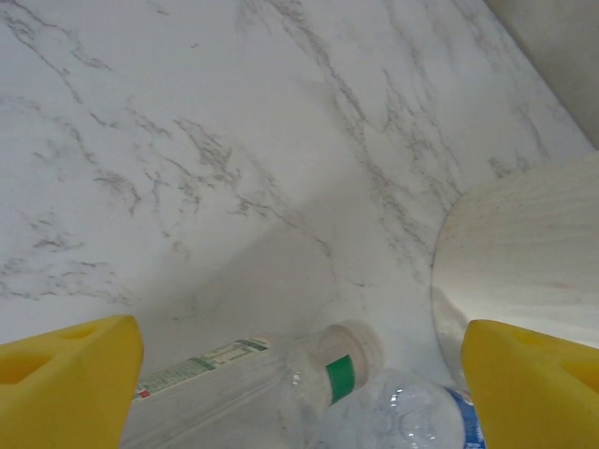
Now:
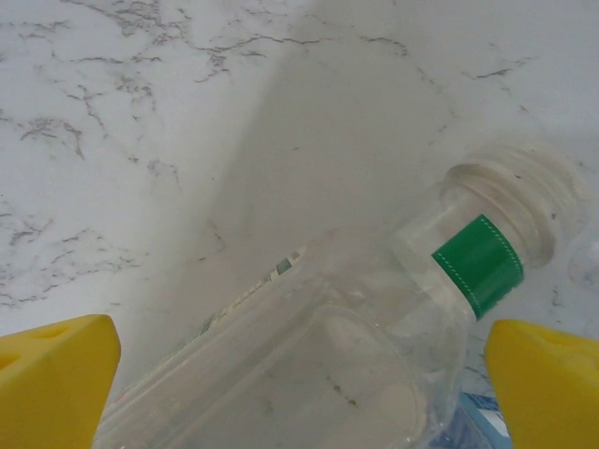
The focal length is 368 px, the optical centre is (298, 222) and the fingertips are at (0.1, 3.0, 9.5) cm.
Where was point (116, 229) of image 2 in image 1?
[128, 272]
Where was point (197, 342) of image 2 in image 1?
[207, 375]
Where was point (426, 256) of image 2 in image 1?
[323, 366]
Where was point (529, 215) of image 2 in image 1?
[363, 362]
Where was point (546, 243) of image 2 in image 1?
[364, 378]
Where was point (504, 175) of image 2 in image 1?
[358, 339]
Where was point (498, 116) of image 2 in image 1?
[354, 306]
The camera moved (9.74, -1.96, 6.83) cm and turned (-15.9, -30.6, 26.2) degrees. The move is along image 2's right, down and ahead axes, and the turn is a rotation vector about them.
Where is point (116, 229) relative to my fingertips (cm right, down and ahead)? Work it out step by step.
In image 1: (128, 272)
Lens distortion: small
With the camera's turn undone = (128, 272) rotated by (15.9, 30.6, -26.2) degrees = (344, 191)
Disparity in x = 344 - 116 = 228 px
Pixels from centre = 344 - 298 = 46 px
Depth = (focal length * move right - pixels from centre * move ahead) / disparity = (368 * 9.74 - 46 * 6.83) / 228 = (3584.32 - 314.18) / 228 = 3270.14 / 228 = 14.3 cm
Right of the camera = (x - centre x) * depth / focal length = (116 - 298) * 14.3 / 368 = -7.1 cm
Down from the camera = (y - centre y) * depth / focal length = (229 - 222) * 14.3 / 368 = 0.3 cm
Offset = (right, down, depth) - fingertips = (-7.1, 0.3, 14.3) - (0.1, 3.0, 9.5) = (-7.2, -2.7, 4.8) cm
Would closing now pinch that exact spot? no
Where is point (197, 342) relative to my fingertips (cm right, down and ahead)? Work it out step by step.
In image 1: (207, 375)
Lens distortion: small
With the camera's turn undone = (207, 375) rotated by (15.9, 30.6, -26.2) degrees = (456, 249)
Disparity in x = 456 - 197 = 259 px
Pixels from centre = 456 - 298 = 158 px
Depth = (focal length * move right - pixels from centre * move ahead) / disparity = (368 * 9.74 - 158 * 6.83) / 259 = (3584.32 - 1079.14) / 259 = 2505.18 / 259 = 9.7 cm
Right of the camera = (x - centre x) * depth / focal length = (197 - 298) * 9.7 / 368 = -2.7 cm
Down from the camera = (y - centre y) * depth / focal length = (342 - 222) * 9.7 / 368 = 3.2 cm
Offset = (right, down, depth) - fingertips = (-2.7, 3.2, 9.7) - (0.1, 3.0, 9.5) = (-2.8, 0.2, 0.2) cm
Would closing now pinch that exact spot? maybe
